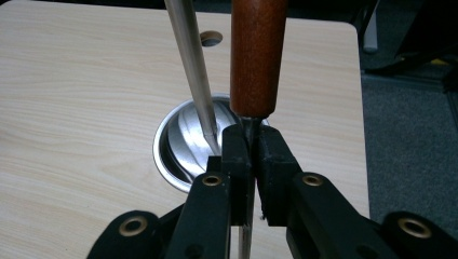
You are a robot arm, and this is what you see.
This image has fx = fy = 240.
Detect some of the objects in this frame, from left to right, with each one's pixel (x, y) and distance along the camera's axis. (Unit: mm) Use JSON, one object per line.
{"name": "metal bowl", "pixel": [180, 151], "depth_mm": 288}
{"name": "metal rod", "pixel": [182, 14], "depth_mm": 151}

